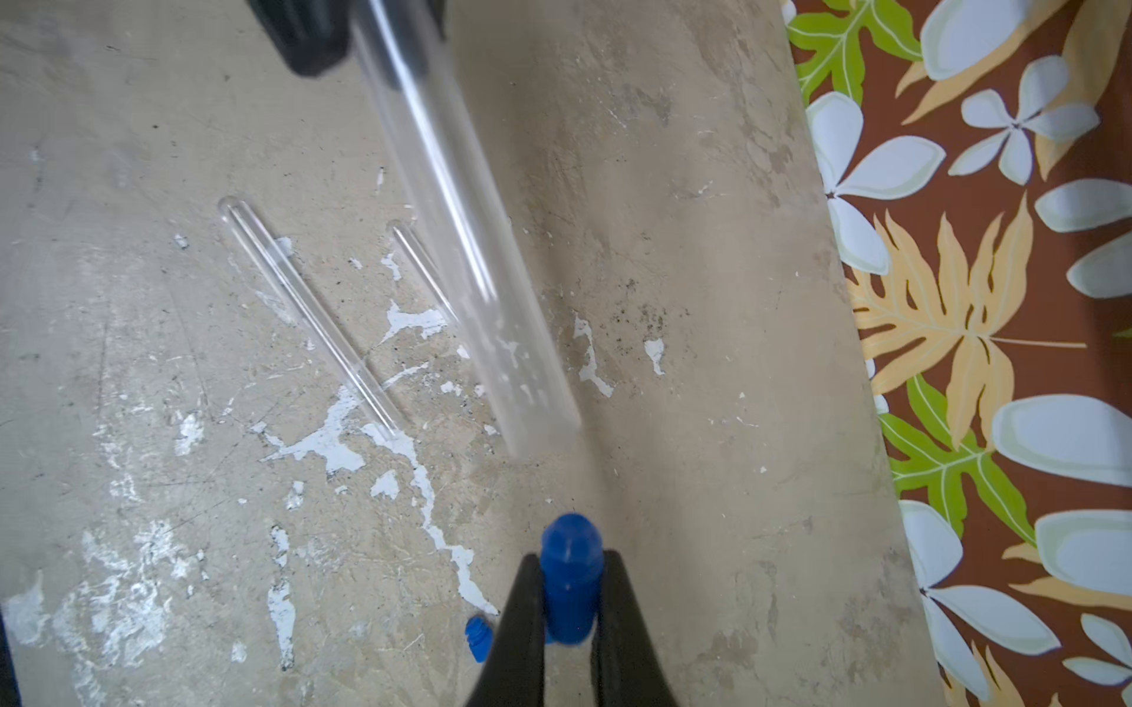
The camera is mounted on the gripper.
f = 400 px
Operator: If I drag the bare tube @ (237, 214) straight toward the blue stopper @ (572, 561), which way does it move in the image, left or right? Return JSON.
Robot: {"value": "right"}
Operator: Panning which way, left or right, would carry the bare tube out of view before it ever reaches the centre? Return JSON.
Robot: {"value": "right"}
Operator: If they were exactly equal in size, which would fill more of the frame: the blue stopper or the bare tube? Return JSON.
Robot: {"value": "the blue stopper"}
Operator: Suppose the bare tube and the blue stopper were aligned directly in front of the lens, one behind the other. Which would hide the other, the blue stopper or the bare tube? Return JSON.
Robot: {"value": "the blue stopper"}
